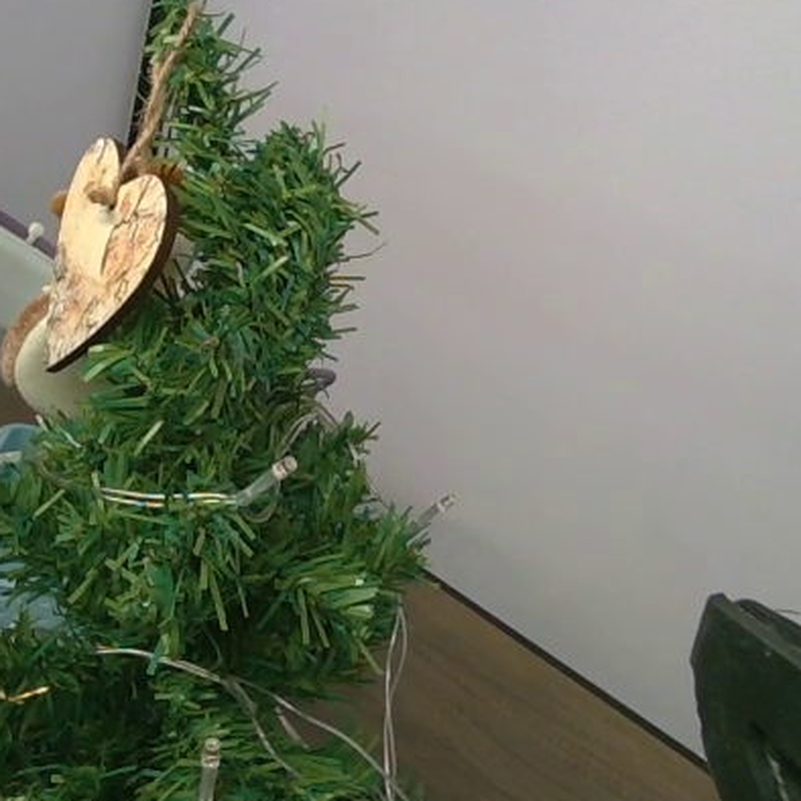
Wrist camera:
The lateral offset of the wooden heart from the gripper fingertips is 6.8 cm to the left.
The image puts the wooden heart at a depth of 25.1 cm.
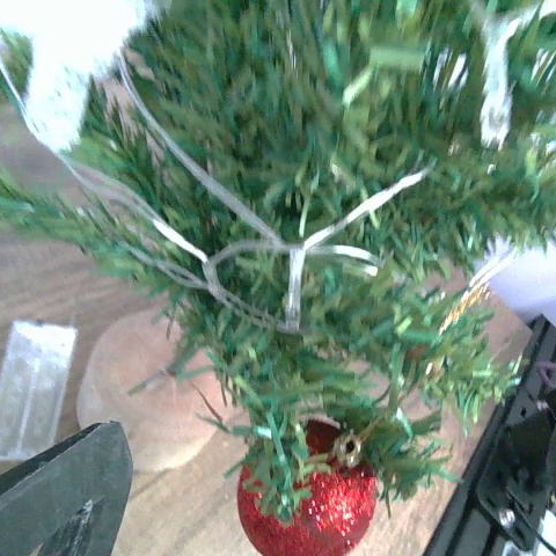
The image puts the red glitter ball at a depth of 13.9 cm.
